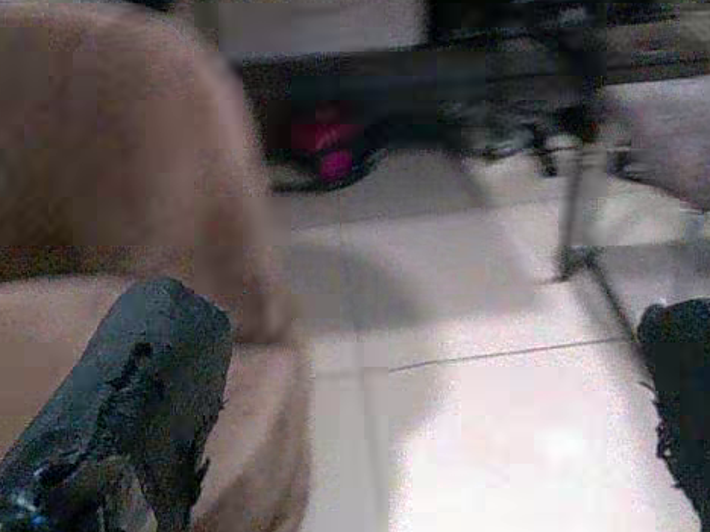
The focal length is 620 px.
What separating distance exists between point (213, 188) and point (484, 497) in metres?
0.65

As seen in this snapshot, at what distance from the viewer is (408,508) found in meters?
0.97

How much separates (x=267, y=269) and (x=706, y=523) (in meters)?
0.64

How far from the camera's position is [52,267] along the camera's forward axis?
0.89 meters

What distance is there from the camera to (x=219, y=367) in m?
0.10

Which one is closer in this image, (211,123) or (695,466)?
(695,466)

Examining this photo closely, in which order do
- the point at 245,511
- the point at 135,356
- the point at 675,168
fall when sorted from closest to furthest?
the point at 135,356 < the point at 245,511 < the point at 675,168

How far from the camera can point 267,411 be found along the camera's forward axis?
0.70 meters

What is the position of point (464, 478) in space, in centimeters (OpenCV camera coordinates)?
(17.9, 34.6, 99.7)

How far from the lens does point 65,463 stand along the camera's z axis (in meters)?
0.06

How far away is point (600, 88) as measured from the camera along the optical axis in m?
1.13

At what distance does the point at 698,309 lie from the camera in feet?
0.28

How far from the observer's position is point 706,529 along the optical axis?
82mm

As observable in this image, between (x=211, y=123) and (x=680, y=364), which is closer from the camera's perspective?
(x=680, y=364)

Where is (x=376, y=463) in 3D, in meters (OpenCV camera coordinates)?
(0.038, 0.335, 1.047)

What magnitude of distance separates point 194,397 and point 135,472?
0.056ft

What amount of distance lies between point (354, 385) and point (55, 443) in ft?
3.78

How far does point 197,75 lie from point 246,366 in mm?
359

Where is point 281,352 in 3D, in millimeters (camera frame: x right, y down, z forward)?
(-91, 108, 774)

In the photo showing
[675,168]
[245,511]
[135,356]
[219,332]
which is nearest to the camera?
[135,356]

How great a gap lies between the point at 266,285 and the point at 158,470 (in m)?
0.63

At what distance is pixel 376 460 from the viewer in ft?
3.45

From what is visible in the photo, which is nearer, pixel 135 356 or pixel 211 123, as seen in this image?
pixel 135 356
